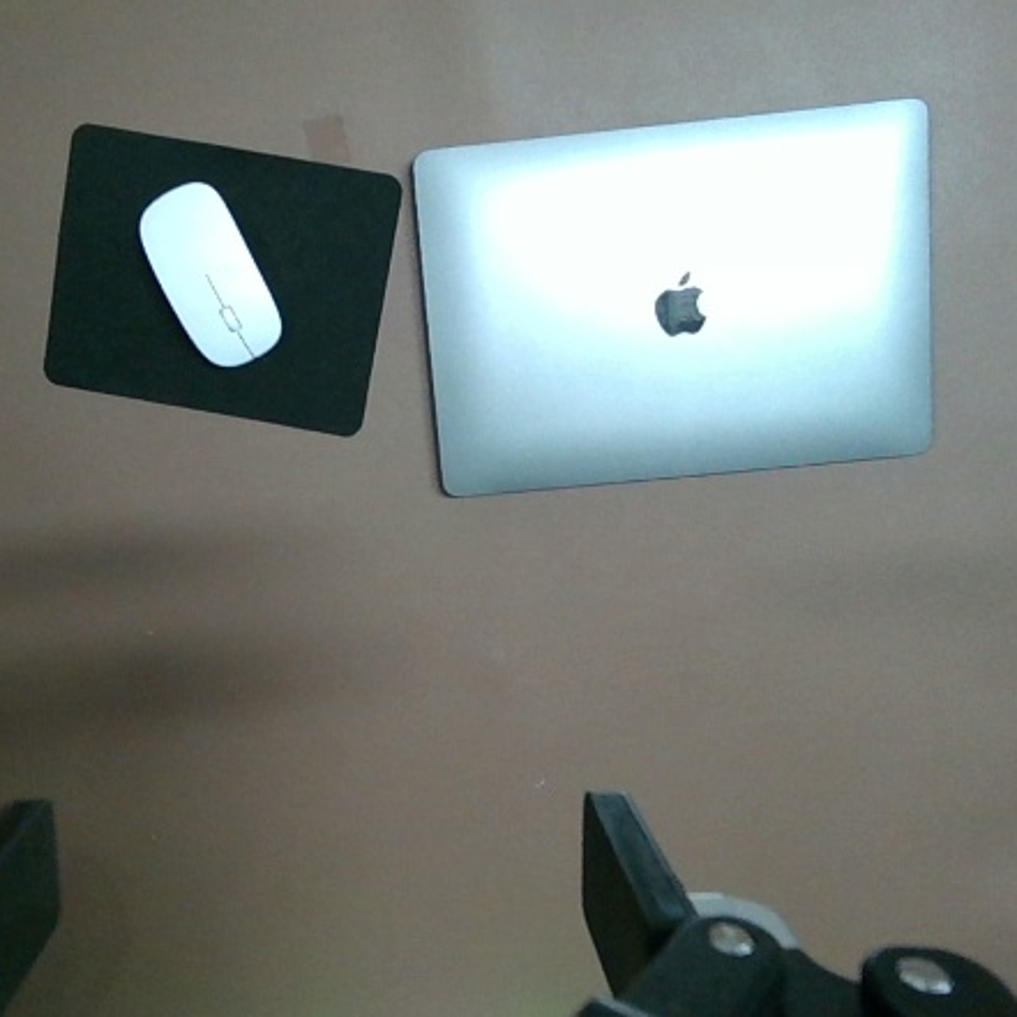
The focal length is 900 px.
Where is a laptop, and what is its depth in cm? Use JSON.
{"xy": [699, 296], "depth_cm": 53.7}
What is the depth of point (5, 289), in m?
0.56
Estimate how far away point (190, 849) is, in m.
0.61
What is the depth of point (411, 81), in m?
0.53
